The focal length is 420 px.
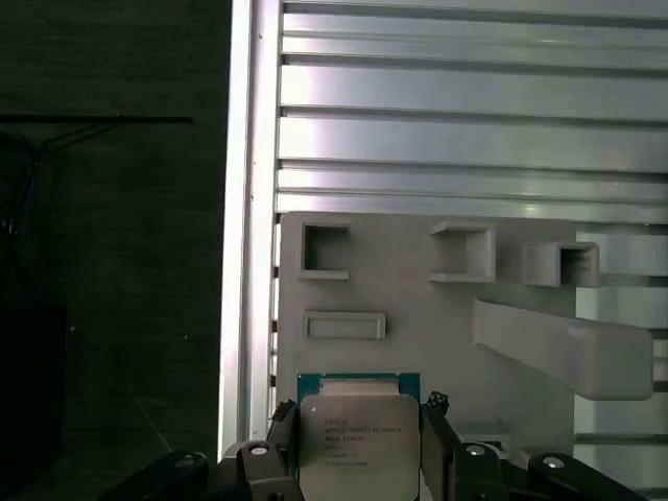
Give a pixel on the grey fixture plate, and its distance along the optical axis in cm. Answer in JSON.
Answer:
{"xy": [418, 312], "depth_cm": 30.0}

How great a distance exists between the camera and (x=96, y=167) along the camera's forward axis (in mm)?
1141

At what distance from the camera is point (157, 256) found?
3.723 ft

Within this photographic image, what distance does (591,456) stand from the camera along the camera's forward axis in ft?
1.009

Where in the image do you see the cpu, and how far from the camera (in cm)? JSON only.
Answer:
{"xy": [360, 444], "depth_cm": 14.6}

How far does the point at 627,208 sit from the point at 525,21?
163mm

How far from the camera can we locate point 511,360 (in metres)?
0.301

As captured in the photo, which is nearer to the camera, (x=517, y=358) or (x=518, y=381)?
(x=517, y=358)

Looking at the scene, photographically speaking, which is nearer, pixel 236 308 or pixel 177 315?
pixel 236 308

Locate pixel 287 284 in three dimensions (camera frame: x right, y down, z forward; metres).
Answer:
(-0.033, 0.020, 0.299)

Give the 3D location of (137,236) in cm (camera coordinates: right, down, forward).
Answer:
(-53.9, -5.5, 113.6)

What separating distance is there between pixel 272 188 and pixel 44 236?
1.120 metres

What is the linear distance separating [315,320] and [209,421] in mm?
988

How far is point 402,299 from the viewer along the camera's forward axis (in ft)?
0.984

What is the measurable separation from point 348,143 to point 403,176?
0.048 meters

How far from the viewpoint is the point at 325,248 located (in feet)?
0.986

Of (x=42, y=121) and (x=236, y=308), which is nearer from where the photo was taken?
(x=236, y=308)

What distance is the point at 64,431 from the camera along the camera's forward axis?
1.117m

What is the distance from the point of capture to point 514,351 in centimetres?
24.2
